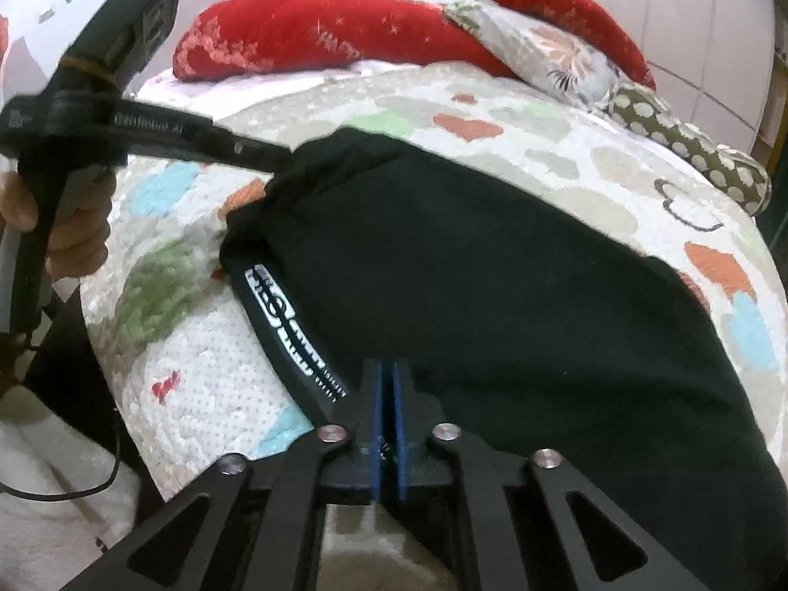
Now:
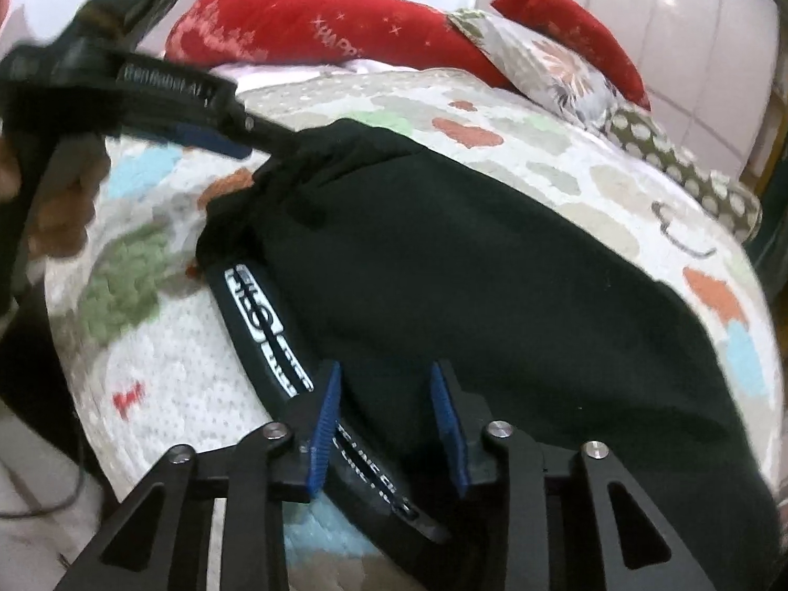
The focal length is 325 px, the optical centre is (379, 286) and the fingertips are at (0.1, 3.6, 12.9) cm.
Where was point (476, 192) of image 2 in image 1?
[467, 189]
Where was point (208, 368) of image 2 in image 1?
[234, 354]
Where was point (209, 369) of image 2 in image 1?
[235, 354]
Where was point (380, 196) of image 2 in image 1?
[375, 201]
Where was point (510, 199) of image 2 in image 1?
[499, 193]
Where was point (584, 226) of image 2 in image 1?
[579, 209]
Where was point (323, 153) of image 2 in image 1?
[320, 165]
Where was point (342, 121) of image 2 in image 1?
[341, 130]
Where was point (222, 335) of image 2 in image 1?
[245, 324]
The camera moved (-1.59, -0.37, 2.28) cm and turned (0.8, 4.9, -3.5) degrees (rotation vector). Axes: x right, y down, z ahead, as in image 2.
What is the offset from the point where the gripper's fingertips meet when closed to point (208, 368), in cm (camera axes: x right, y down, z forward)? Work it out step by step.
Same point in image 1: (234, 354)
Lens distortion: too large to triangulate
Depth: about 12.9 cm
Right of the camera: about -7.8 cm
Down from the camera: about 3.7 cm
Offset = (right, down, depth) - fingertips = (-7.8, 3.7, 12.9) - (0.1, 3.6, 12.9) = (-7.9, 0.1, 0.0) cm
Between the fingers? no
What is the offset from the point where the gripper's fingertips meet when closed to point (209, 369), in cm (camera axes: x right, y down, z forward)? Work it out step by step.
Same point in image 1: (235, 354)
Lens distortion: too large to triangulate
Depth: about 12.9 cm
Right of the camera: about -7.7 cm
Down from the camera: about 3.7 cm
Offset = (right, down, depth) - fingertips = (-7.7, 3.7, 12.9) - (0.1, 3.6, 12.9) = (-7.8, 0.1, 0.0) cm
Between the fingers? no
